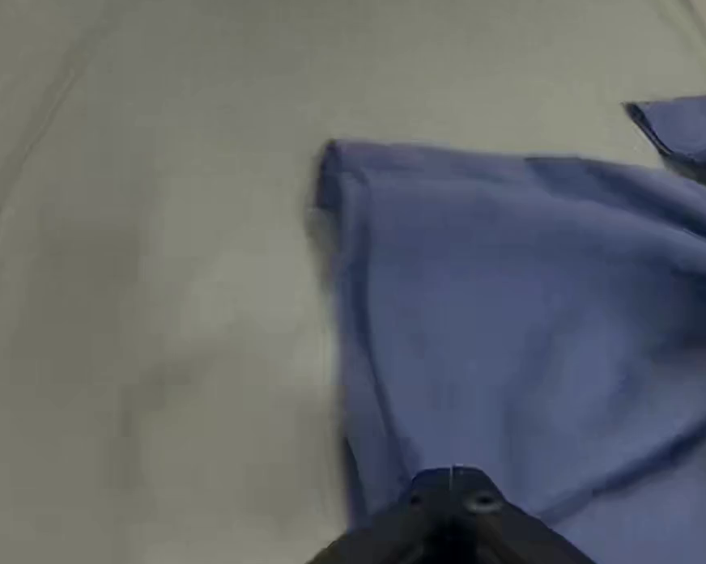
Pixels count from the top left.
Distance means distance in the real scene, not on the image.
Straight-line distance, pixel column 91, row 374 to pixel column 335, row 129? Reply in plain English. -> Pixel column 91, row 374 and pixel column 335, row 129 are 13.8 cm apart.
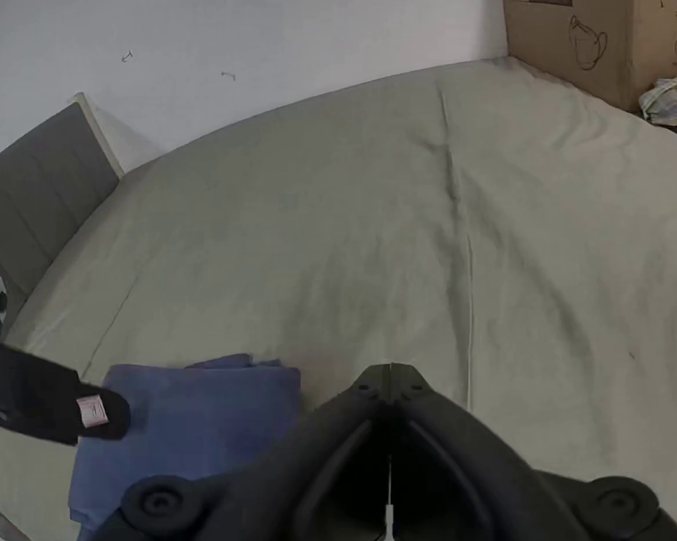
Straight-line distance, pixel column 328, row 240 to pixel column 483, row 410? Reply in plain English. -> Pixel column 328, row 240 and pixel column 483, row 410 are 25.9 cm apart.
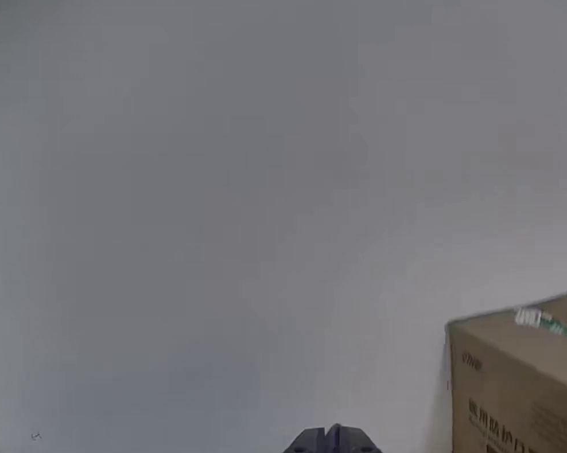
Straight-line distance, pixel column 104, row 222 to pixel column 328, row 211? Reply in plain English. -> Pixel column 104, row 222 and pixel column 328, row 211 are 53.3 cm apart.
